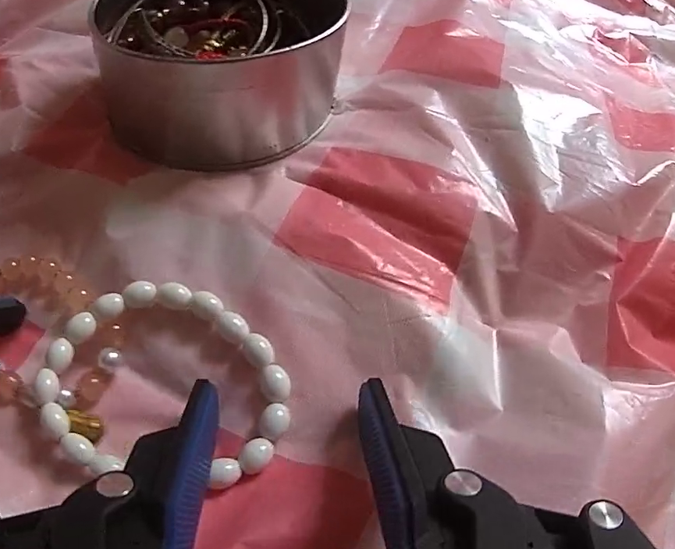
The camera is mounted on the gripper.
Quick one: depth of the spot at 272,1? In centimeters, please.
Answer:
19.0cm
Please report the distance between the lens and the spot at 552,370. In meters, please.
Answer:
0.133m
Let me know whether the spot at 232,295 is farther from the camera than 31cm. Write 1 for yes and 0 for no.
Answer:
0
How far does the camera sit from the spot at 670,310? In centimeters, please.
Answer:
13.9cm
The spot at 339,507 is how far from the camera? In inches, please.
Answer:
4.2in
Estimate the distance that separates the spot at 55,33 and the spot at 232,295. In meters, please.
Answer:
0.179m
